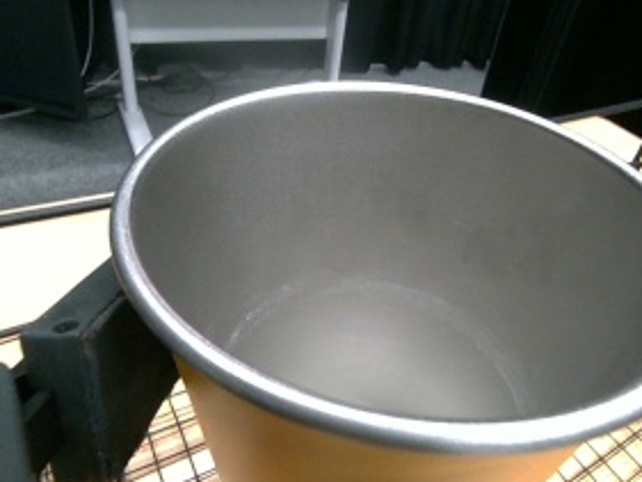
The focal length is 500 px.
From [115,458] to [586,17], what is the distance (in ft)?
4.879

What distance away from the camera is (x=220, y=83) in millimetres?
1921

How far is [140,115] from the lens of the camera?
1.588m

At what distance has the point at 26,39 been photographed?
1.299 metres

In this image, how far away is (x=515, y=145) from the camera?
9.0 centimetres

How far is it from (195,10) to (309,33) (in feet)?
1.320

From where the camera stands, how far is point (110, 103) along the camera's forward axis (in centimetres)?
170.8

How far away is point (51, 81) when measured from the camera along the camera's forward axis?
136.0 cm

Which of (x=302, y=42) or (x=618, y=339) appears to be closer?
(x=618, y=339)

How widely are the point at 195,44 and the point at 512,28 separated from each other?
3.923ft

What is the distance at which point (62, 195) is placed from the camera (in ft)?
4.345

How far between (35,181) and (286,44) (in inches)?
45.10

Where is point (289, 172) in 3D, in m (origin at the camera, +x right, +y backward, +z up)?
(-0.006, -0.098, 0.014)

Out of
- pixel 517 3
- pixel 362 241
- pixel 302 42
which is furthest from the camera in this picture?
pixel 302 42

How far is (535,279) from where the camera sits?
0.309ft

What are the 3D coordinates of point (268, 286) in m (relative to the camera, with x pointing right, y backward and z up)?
(-0.012, -0.113, -0.010)

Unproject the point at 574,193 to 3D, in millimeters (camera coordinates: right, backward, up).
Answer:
(44, -84, 8)

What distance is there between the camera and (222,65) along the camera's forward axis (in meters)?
2.025

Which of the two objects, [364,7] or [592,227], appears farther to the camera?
[364,7]

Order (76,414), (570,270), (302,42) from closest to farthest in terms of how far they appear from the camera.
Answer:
(76,414) → (570,270) → (302,42)

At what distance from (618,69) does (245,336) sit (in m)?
1.414

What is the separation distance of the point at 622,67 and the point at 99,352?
144.7 centimetres

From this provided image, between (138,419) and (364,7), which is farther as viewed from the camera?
(364,7)
